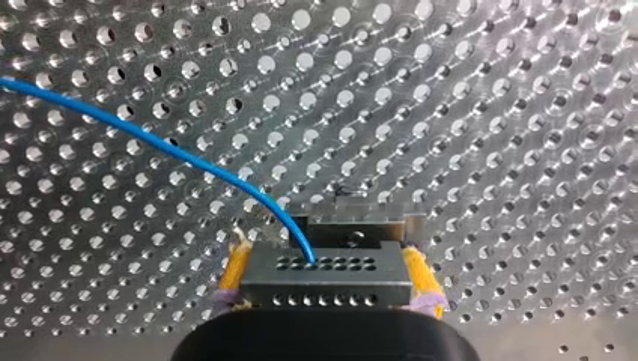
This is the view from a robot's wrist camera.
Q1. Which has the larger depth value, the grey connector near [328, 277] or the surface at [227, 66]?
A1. the surface at [227, 66]

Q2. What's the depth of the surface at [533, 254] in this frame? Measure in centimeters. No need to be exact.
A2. 27 centimeters

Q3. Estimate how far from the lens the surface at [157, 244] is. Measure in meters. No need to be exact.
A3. 0.28 meters

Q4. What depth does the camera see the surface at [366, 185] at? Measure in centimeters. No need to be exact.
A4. 26 centimeters

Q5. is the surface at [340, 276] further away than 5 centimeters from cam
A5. yep

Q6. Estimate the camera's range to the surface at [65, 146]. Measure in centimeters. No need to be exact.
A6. 26 centimeters

